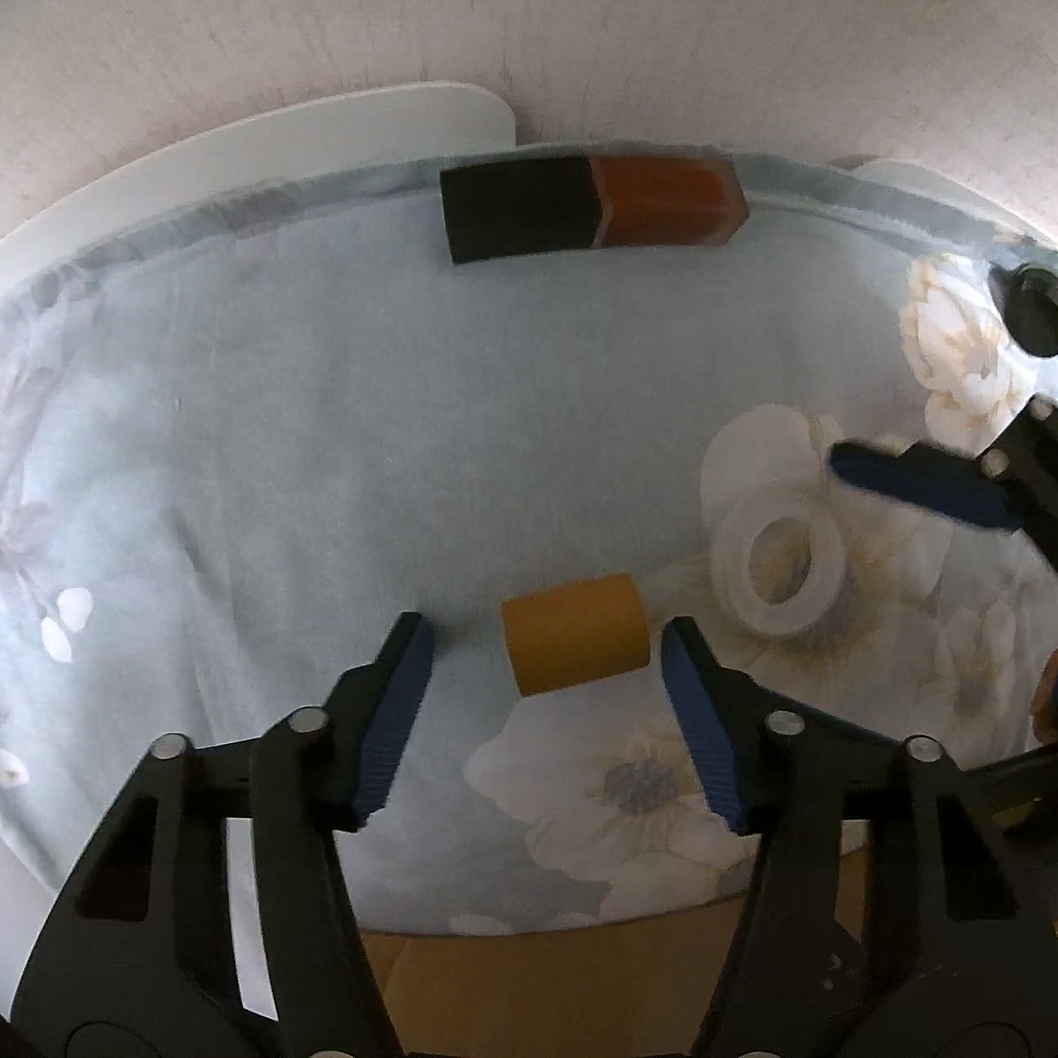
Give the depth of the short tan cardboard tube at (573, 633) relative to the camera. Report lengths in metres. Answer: 0.103 m or so.
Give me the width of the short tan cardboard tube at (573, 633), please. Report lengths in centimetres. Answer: I'd say 3.0 cm.
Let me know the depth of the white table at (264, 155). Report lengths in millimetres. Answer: Close to 99 mm.
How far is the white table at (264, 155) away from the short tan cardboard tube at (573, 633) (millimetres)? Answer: Close to 158 mm.
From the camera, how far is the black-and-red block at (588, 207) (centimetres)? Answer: That's 10.5 cm.
